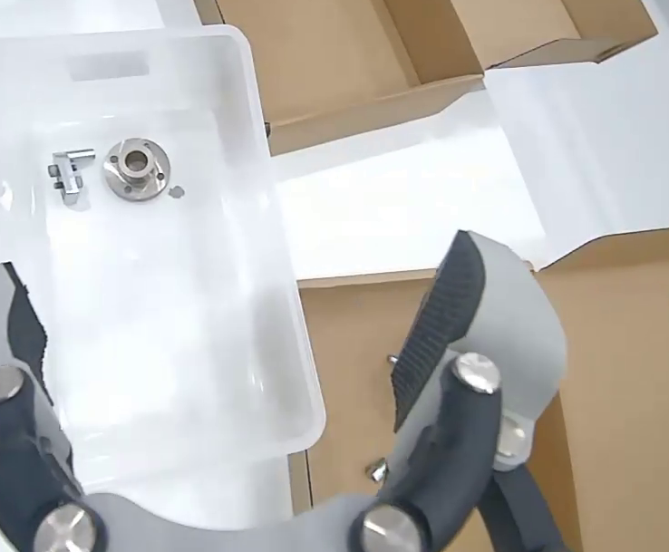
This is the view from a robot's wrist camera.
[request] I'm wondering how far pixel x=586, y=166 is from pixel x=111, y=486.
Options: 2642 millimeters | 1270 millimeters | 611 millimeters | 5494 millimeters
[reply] 1270 millimeters
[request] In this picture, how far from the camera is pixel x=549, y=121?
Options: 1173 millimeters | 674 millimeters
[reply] 1173 millimeters
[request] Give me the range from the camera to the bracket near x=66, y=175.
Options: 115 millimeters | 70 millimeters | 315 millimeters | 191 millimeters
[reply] 315 millimeters
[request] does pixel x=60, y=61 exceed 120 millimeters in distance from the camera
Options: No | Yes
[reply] Yes
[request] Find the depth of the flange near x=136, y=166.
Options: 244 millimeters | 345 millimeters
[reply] 345 millimeters
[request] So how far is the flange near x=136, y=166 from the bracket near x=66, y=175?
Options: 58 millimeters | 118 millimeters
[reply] 58 millimeters
